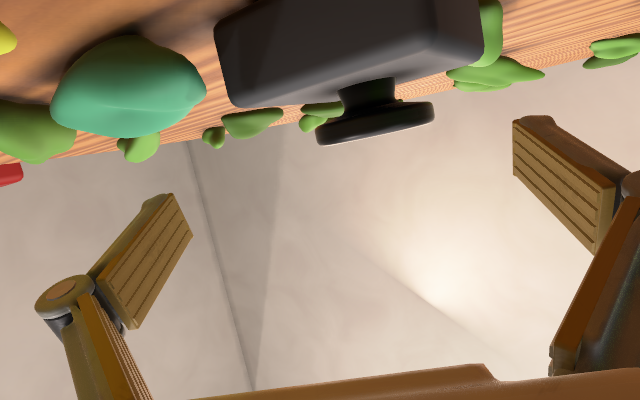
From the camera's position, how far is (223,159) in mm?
2649

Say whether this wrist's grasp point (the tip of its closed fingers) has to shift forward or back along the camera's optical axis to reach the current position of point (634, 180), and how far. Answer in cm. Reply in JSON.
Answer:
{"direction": "back", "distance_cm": 7.0}

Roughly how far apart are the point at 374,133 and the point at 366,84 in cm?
3.0

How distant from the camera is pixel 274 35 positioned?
17.7 centimetres

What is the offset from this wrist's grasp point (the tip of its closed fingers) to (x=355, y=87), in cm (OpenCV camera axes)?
(1.1, -5.0, 3.2)

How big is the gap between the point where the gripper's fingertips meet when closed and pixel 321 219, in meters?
2.176

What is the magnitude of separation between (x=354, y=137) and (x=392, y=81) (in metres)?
0.041

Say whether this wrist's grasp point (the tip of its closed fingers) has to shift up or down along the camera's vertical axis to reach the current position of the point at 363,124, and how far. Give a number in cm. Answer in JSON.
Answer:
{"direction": "up", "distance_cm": 2.9}

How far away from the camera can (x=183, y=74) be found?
0.166 m

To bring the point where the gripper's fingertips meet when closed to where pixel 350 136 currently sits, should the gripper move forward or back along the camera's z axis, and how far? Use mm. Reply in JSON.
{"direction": "forward", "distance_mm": 22}

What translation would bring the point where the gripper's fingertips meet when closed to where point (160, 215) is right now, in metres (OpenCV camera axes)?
(-0.073, 0.014, -0.009)

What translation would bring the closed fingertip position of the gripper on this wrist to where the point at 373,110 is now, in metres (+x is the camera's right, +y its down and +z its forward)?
(0.018, -0.036, 0.022)

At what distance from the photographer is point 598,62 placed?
108.6cm

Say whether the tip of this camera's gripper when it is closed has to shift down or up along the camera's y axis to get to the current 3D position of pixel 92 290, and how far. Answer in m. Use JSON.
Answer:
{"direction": "down", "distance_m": 0.037}

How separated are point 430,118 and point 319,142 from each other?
0.193ft

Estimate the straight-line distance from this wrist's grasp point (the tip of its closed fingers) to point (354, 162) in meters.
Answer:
1.984

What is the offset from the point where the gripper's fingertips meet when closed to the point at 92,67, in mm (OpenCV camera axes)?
(-113, -54, 11)

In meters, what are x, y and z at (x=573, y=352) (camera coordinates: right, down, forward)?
(0.044, 0.026, 0.068)

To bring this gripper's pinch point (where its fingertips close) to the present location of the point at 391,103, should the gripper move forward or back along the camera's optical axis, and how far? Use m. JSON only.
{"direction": "forward", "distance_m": 0.033}

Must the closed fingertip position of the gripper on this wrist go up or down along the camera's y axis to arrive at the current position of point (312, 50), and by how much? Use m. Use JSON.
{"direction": "up", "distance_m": 0.056}
